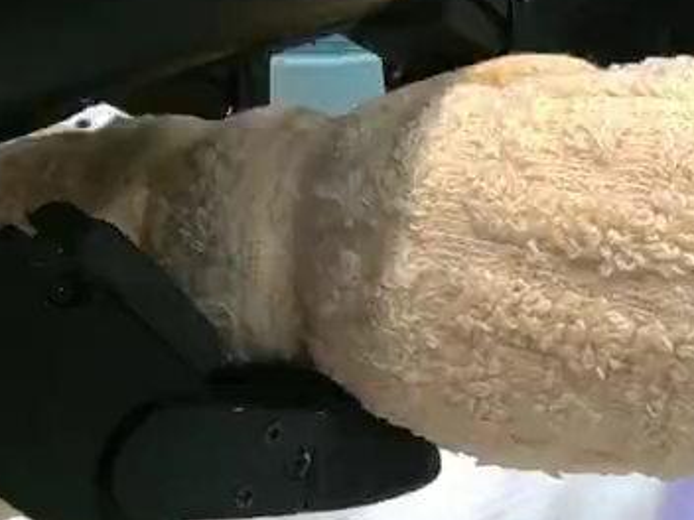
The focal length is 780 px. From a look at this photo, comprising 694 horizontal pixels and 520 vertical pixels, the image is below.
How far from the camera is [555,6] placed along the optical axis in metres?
0.74

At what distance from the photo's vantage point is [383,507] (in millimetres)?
244

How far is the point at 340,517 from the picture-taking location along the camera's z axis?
24.2cm

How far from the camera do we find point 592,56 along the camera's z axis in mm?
751
